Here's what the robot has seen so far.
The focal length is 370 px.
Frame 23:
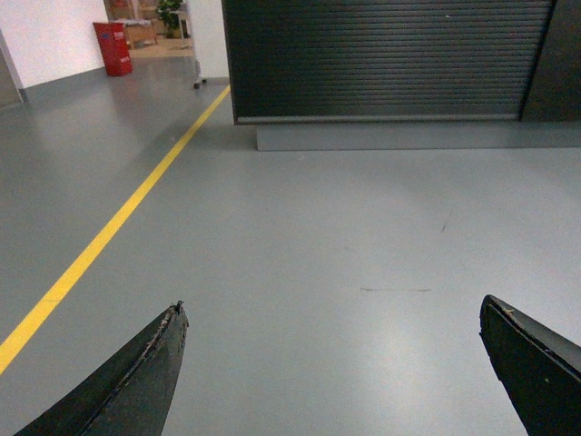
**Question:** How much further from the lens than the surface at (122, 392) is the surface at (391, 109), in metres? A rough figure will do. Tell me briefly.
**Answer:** 1.6 meters.

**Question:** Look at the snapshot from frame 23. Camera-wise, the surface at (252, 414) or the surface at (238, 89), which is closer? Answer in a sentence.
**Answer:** The surface at (252, 414) is nearer the lens.

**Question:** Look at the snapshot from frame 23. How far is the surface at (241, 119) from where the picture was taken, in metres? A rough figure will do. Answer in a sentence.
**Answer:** That's 1.7 meters.

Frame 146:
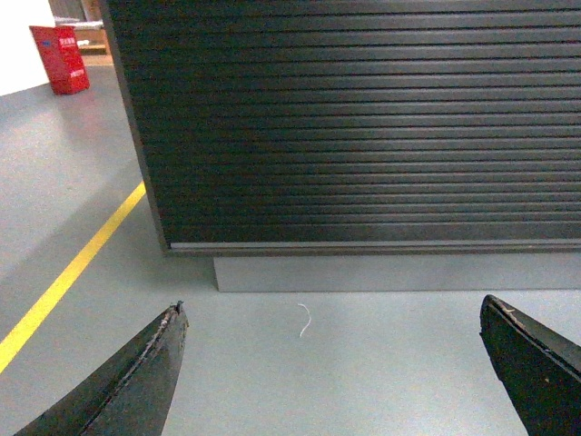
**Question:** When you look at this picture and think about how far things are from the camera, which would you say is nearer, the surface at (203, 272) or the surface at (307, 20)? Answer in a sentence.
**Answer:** It's the surface at (307, 20).

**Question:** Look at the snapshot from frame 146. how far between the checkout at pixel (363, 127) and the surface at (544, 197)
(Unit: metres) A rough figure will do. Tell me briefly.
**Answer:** approx 0.4 meters

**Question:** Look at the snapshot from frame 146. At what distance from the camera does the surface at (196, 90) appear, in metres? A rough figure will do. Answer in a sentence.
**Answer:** The surface at (196, 90) sits about 0.6 meters away.

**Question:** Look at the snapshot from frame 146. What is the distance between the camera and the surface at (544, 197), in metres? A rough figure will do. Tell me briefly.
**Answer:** Looks like 0.7 meters.

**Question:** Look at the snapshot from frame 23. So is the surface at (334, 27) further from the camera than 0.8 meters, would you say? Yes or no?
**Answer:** yes

